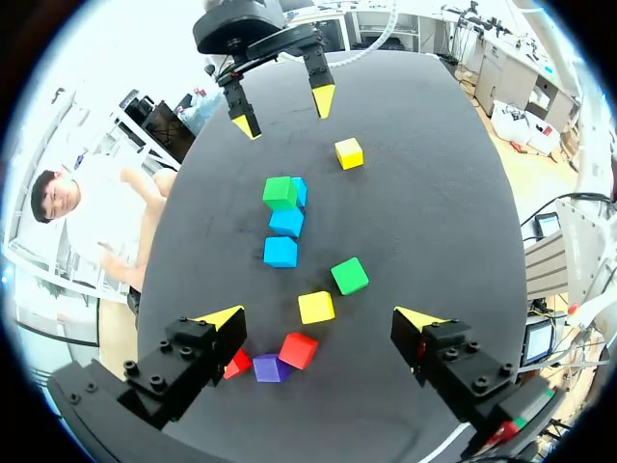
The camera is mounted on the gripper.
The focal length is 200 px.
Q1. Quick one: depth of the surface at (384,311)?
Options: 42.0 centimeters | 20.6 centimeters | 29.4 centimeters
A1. 20.6 centimeters

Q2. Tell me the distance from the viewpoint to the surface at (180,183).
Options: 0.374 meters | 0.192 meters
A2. 0.374 meters

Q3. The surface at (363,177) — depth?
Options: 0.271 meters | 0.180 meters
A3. 0.271 meters

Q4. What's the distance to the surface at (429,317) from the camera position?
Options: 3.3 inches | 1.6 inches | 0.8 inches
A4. 3.3 inches

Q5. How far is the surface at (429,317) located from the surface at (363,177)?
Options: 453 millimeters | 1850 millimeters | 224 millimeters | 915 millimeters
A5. 224 millimeters

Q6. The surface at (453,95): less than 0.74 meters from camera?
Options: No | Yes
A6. Yes

